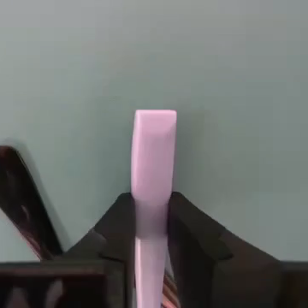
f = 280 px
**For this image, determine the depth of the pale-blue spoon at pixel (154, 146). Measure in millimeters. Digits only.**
99

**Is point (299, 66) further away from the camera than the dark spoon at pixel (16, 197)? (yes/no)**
yes

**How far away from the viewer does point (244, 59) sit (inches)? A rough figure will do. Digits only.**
5

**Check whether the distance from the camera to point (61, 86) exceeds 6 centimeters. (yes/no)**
yes

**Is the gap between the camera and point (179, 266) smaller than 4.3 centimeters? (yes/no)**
no

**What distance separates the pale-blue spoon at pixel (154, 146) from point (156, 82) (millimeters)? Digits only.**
27

